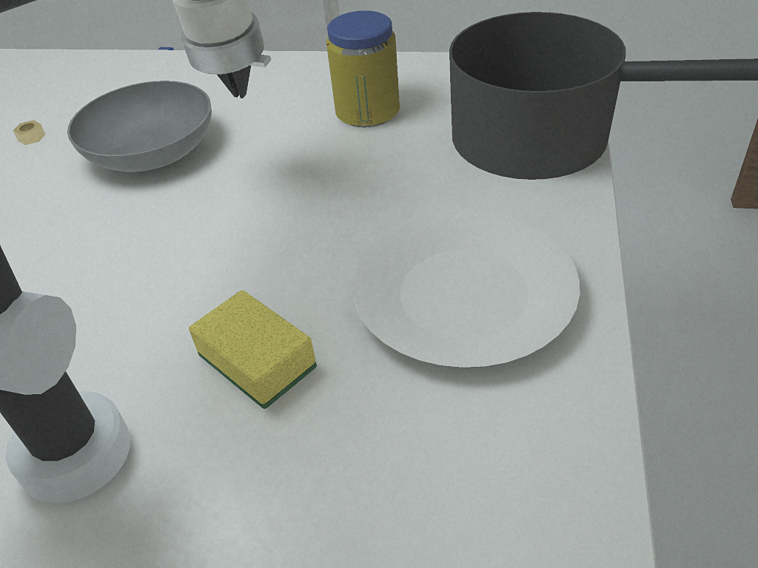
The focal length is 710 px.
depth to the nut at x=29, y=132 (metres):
0.969
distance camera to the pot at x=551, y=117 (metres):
0.777
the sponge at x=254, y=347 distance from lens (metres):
0.626
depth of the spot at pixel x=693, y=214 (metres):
1.911
